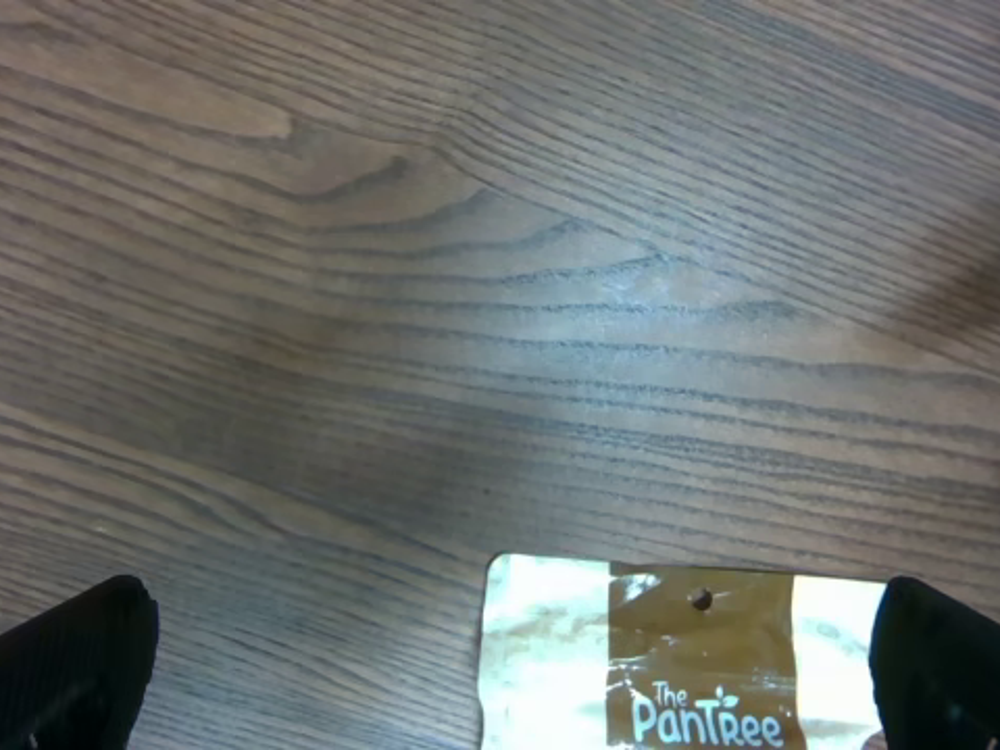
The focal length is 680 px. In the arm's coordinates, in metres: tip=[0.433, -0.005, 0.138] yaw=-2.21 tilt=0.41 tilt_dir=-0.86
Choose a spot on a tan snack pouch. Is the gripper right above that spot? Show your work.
Tan snack pouch: pixel (711, 667)
Going straight down, the gripper lands at: (463, 448)
Gap right in the picture: about 0.094 m
Gap up in the picture: about -0.085 m
Picture right, in the arm's axes = (cos(yaw), sin(yaw)) = (cos(-2.21), sin(-2.21)) = (-0.597, -0.803)
Picture up, in the arm's axes = (-sin(yaw), cos(yaw)) = (0.803, -0.597)
Move = gap right * picture right + gap up * picture up = 0.094 * (-0.597, -0.803) + (-0.085) * (0.803, -0.597) = (-0.124, -0.025) m
Target = tip + move = (0.433, -0.005) + (-0.124, -0.025) = (0.309, -0.030) m
Distance to move = sqrt((-0.124)^2 + (-0.025)^2) = 0.126 m
Lined up (within 0.02 m)? 0.126 >= 0.02, so no
